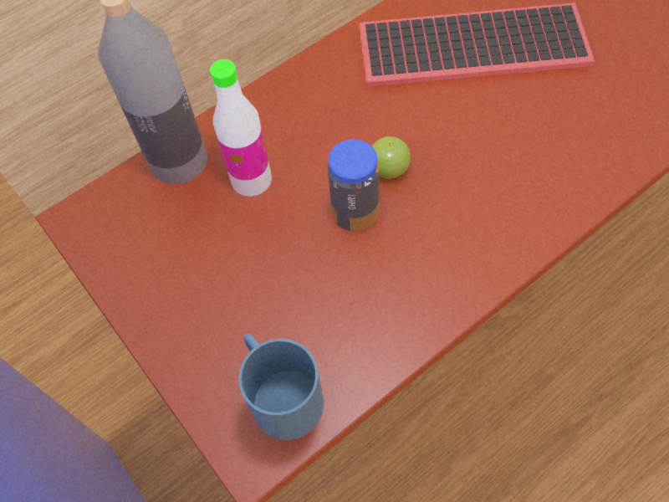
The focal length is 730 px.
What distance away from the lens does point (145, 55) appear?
34.03 inches

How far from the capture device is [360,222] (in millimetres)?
993

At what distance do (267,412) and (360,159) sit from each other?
33.5 cm

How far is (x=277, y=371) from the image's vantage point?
91.4cm

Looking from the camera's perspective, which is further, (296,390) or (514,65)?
(514,65)

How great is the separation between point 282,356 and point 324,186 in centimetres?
29.1

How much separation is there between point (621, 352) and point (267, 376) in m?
1.21

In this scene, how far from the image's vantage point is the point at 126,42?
849mm

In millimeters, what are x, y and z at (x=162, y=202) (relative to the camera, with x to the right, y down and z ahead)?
(-251, -71, 1059)

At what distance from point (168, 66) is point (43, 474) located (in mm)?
576

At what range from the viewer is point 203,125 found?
112.4 centimetres

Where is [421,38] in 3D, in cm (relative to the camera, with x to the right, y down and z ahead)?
(13.9, -34.3, 116.8)

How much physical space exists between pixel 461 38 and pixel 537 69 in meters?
0.13

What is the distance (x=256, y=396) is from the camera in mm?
905

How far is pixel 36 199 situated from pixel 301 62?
0.66 m

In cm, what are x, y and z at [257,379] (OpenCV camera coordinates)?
(-9.4, 15.7, 88.9)

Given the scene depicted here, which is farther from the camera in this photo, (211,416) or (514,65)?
(514,65)

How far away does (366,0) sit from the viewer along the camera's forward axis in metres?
1.72

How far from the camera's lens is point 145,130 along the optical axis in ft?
3.16

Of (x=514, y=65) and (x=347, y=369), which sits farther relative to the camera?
(x=514, y=65)

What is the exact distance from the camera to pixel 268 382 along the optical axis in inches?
35.92
